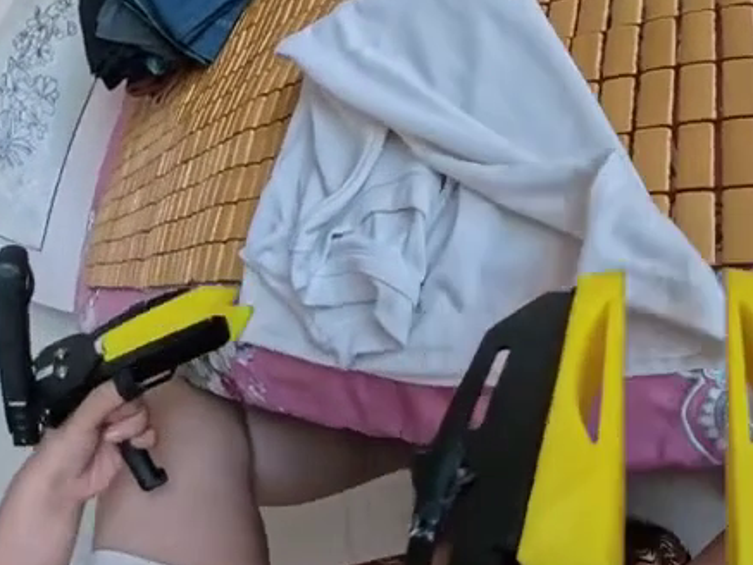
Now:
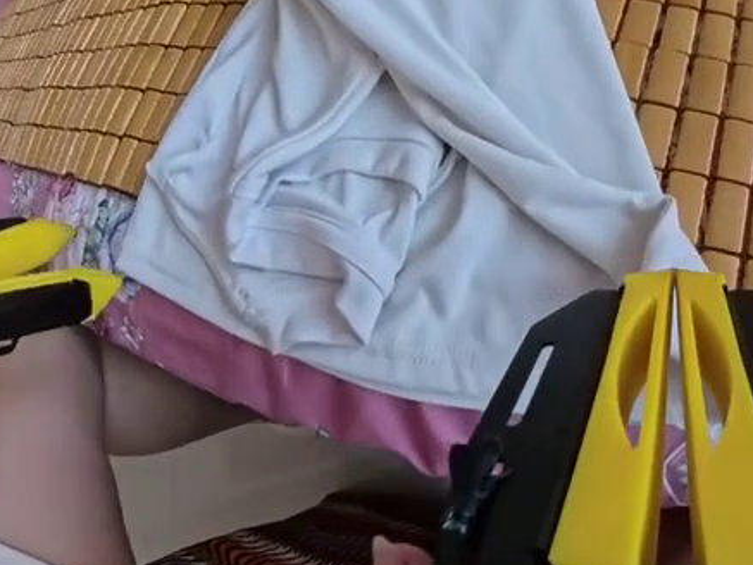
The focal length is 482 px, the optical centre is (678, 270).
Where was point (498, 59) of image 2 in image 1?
[471, 88]
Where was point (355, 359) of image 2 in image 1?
[401, 359]
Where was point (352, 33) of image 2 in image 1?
[356, 108]
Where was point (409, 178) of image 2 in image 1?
[414, 203]
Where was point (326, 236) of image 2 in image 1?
[362, 265]
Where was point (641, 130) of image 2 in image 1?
[602, 105]
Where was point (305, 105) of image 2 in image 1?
[339, 173]
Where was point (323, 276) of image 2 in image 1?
[367, 299]
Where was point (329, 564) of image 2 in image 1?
out of view
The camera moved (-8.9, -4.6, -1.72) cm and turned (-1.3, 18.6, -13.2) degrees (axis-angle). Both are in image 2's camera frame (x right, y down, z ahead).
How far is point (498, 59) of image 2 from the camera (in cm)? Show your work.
Same point in image 1: (471, 88)
Lens distortion: too large to triangulate
Estimated depth ≈ 25.7 cm
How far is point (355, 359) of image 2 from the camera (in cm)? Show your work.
Same point in image 1: (401, 359)
Lens distortion: too large to triangulate
Estimated depth ≈ 21.8 cm
